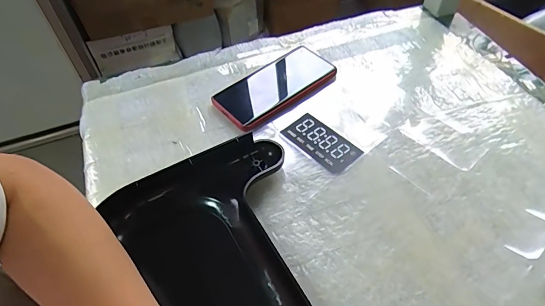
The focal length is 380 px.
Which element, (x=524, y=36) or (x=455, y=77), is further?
(x=524, y=36)

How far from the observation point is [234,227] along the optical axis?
39.4 cm

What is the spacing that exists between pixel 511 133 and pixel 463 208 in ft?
0.438

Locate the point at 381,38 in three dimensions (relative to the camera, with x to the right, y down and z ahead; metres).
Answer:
(0.170, -0.179, 0.587)

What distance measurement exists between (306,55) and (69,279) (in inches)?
15.99

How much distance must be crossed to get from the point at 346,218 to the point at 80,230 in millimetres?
243

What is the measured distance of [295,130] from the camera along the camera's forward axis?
462mm

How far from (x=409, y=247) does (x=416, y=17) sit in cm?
44.9

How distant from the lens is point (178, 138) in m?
0.472

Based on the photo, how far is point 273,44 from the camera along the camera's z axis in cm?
58.7

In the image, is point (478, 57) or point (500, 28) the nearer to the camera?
point (478, 57)

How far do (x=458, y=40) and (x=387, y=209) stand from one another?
1.175ft

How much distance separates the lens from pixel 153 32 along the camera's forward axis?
157.9cm

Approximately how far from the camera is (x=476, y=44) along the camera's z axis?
58.1 cm

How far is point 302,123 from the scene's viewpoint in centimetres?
46.9

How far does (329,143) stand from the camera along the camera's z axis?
451 millimetres

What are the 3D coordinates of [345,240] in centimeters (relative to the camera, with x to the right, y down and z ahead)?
(7.2, 8.6, 37.0)

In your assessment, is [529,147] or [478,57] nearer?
[529,147]

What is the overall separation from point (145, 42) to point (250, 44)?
118.4 cm

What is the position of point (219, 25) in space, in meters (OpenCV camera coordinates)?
(-0.255, -0.606, 1.789)

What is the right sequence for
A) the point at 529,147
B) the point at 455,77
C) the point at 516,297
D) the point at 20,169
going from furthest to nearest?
the point at 455,77, the point at 529,147, the point at 516,297, the point at 20,169

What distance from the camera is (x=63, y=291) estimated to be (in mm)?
253

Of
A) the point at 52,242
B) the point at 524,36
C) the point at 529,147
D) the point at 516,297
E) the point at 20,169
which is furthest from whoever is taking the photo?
the point at 524,36
